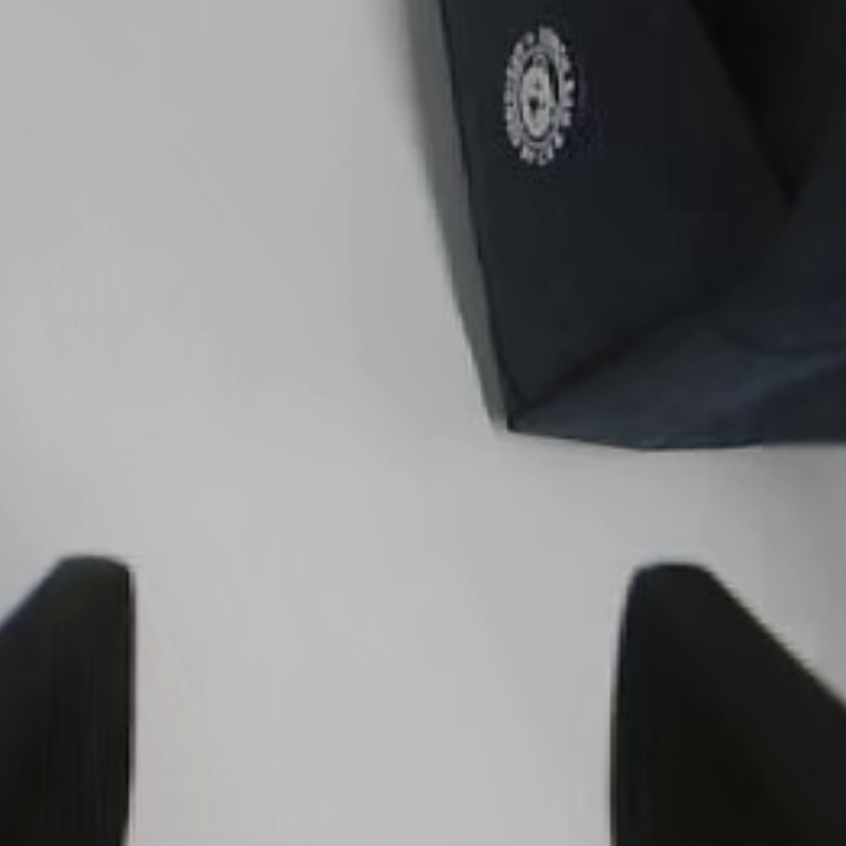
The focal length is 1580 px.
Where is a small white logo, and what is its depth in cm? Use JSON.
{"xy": [540, 95], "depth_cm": 38.2}
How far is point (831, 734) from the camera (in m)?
0.093
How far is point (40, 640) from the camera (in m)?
0.099
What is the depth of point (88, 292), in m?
0.411
